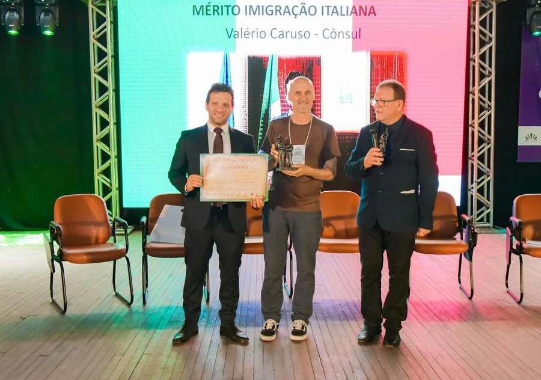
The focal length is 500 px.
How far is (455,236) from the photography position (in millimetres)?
4867

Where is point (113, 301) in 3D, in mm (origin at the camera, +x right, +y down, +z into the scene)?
(-1380, 979, 4359)

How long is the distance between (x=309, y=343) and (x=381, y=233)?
0.90 metres

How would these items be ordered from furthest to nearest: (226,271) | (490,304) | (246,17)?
(246,17), (490,304), (226,271)

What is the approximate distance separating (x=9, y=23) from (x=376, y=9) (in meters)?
5.33

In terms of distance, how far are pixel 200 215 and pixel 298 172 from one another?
2.30 feet

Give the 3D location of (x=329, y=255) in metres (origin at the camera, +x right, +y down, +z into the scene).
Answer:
(0.75, 0.84, 6.30)

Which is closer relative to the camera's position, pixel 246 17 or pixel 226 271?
pixel 226 271

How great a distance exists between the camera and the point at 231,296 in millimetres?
3396

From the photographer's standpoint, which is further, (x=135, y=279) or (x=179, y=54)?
(x=179, y=54)

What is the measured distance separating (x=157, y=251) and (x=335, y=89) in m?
4.30

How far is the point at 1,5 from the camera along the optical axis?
7.22 metres

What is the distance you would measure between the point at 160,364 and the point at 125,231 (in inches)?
61.5

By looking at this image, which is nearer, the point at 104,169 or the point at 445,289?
the point at 445,289

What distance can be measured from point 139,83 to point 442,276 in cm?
504

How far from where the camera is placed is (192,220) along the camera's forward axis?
10.7 feet

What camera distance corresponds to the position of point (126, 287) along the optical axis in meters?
4.83

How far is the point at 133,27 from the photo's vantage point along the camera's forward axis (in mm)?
7340

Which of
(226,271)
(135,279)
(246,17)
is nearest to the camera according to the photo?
(226,271)

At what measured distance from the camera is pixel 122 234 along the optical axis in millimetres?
7730

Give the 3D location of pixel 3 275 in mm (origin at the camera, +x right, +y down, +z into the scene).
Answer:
(-2871, 916, 5348)

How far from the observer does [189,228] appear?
3.29 metres

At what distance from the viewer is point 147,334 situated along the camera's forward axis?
3.55 metres
